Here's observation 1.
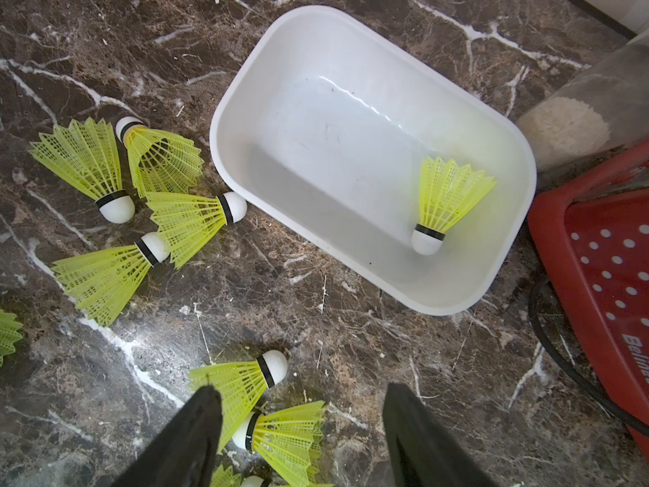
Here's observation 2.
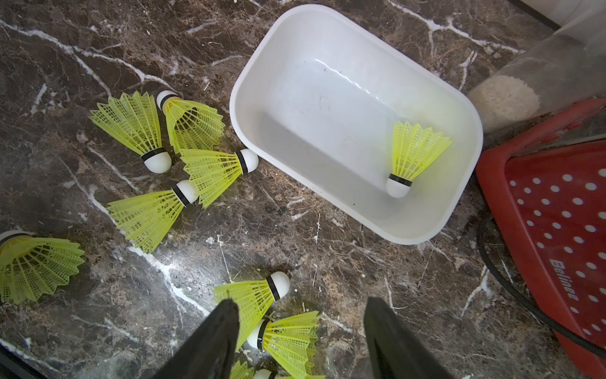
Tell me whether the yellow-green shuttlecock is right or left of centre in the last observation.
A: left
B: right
A

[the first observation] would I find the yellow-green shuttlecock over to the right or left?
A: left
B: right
A

